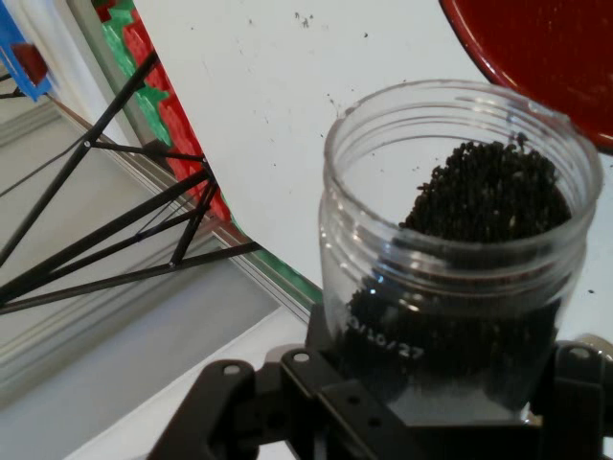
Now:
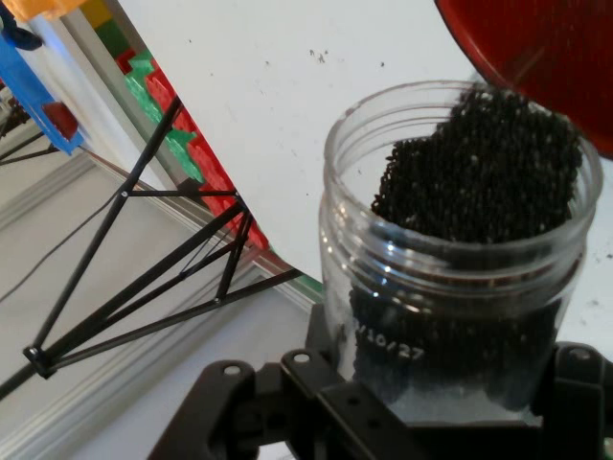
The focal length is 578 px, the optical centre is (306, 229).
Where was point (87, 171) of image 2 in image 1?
[51, 122]
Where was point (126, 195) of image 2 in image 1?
[89, 146]
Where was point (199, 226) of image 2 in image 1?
[159, 189]
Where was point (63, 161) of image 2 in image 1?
[27, 108]
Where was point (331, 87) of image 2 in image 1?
[313, 55]
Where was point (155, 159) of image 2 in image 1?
[123, 115]
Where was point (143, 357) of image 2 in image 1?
[88, 315]
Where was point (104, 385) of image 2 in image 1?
[45, 338]
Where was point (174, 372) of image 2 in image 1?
[119, 333]
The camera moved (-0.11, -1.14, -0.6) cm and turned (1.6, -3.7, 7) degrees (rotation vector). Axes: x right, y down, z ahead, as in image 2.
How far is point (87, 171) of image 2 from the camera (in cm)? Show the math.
Match in image 1: (51, 122)
Lens distortion: small
With the camera's turn undone = (51, 122) rotated by (-1.6, 3.7, -7) degrees = (86, 170)
Disparity in x = 86 - 87 = -1 px, too small to triangulate
Depth by eye: about 262.3 cm
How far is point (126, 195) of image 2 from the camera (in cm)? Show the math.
Match in image 1: (89, 146)
Lens distortion: small
With the camera's turn undone = (89, 146) rotated by (-1.6, 3.7, -7) degrees = (124, 188)
Disparity in y = 188 - 195 = -7 px, too small to triangulate
Depth by eye: about 98.2 cm
